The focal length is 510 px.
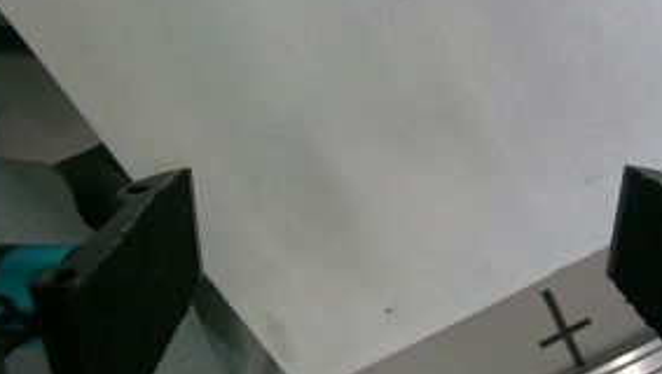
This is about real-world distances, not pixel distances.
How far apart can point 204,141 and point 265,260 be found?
0.04 meters

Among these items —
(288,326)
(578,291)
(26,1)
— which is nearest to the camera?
(26,1)

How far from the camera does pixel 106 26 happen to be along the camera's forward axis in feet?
0.47

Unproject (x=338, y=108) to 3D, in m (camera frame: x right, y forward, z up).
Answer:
(0.002, 0.152, 0.023)

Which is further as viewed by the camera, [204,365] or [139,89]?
[204,365]

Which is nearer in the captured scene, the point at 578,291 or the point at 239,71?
the point at 239,71

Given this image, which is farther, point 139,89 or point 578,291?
point 578,291

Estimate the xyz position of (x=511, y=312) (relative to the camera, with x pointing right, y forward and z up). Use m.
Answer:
(0.326, 0.911, -0.226)

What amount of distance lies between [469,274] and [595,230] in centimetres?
4.5

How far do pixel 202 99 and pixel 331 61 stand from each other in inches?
1.54

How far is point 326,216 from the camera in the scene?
0.16 metres

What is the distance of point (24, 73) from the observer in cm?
66.4

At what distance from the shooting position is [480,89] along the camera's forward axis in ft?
0.50

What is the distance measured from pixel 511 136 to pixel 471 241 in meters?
0.04

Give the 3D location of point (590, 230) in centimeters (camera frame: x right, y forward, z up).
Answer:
(8.8, 16.9, -1.5)

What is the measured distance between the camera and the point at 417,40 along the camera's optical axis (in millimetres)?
146

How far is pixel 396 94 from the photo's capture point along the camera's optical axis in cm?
15.1

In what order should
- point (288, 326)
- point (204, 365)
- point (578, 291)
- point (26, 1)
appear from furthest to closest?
point (578, 291) → point (204, 365) → point (288, 326) → point (26, 1)

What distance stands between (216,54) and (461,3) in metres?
0.07

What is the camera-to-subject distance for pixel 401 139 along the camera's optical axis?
0.16 m

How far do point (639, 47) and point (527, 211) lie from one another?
0.198 feet

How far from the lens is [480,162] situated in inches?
6.26

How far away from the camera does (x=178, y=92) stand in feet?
0.49
